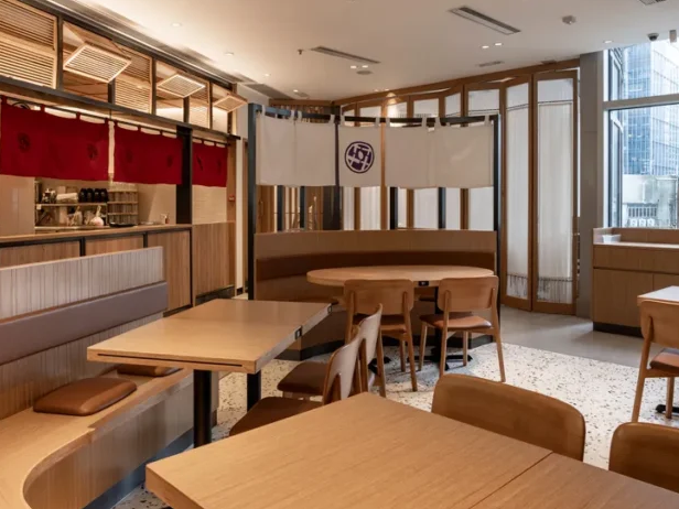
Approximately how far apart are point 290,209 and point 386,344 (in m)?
3.63

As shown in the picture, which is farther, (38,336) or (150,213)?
(150,213)

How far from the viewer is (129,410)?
276cm

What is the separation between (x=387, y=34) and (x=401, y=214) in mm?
3928

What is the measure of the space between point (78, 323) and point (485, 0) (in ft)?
14.7

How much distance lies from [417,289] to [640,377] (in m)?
2.51

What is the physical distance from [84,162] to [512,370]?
15.5 feet

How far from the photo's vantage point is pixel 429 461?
4.44ft

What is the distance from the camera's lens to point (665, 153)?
22.8ft

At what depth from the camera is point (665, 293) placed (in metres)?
3.94

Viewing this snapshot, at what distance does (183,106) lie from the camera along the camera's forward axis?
7.79 m

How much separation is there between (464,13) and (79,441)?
16.7ft

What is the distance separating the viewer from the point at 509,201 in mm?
8168

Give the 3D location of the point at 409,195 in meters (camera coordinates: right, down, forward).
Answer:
(1.18, -1.00, 9.54)

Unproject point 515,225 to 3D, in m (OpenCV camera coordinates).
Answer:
(2.54, -0.43, 8.17)

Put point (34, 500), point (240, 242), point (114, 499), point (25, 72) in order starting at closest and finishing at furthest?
point (34, 500) < point (114, 499) < point (25, 72) < point (240, 242)

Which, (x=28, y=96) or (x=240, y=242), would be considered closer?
(x=28, y=96)

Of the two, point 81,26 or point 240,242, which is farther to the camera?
point 240,242

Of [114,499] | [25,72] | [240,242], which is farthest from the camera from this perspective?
[240,242]

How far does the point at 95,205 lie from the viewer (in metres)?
9.39

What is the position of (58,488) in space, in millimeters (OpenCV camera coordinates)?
(-1186, 986, 2520)

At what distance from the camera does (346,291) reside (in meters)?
4.47

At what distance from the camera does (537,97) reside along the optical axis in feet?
25.4
